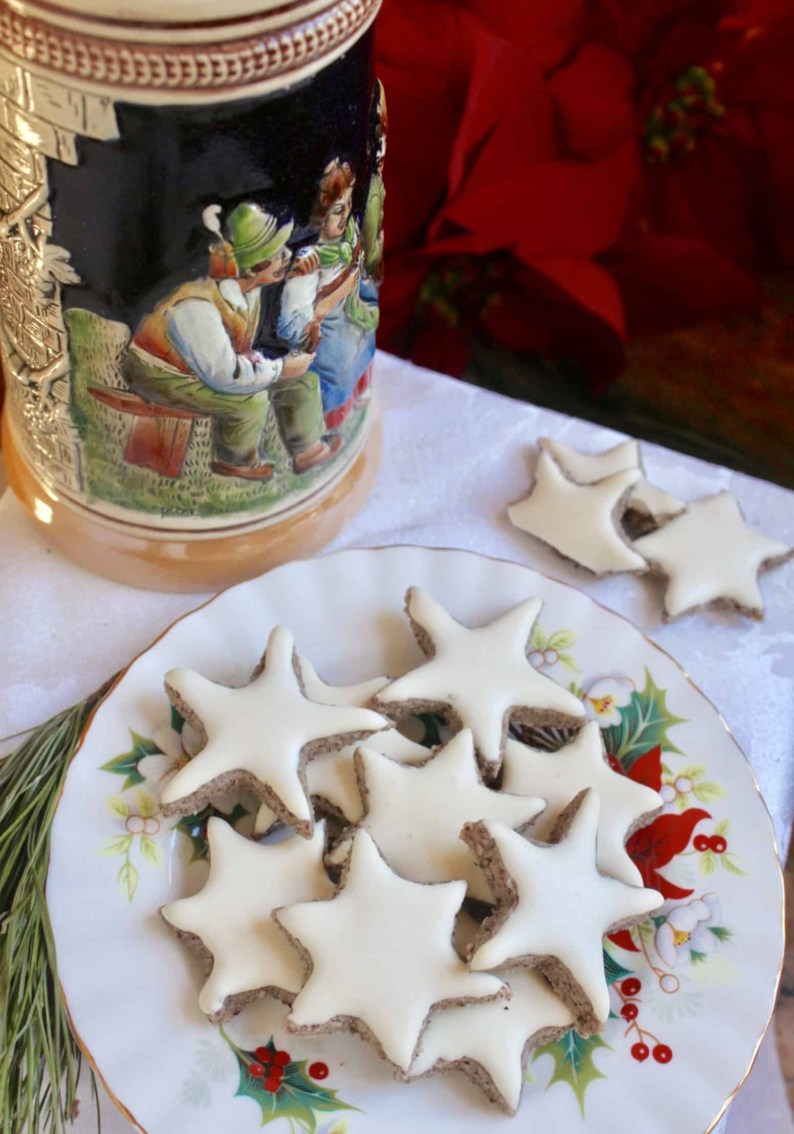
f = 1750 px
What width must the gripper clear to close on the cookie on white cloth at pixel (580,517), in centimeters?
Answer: That'd be about 4.6 centimeters.
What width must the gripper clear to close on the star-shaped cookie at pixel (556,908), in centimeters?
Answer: That'd be about 5.9 centimeters.
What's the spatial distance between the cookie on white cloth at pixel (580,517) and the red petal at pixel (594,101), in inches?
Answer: About 6.7 inches, straight-line.
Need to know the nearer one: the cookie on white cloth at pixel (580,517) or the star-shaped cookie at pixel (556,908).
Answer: That's the star-shaped cookie.
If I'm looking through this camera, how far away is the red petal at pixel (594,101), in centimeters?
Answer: About 64.4 centimeters.
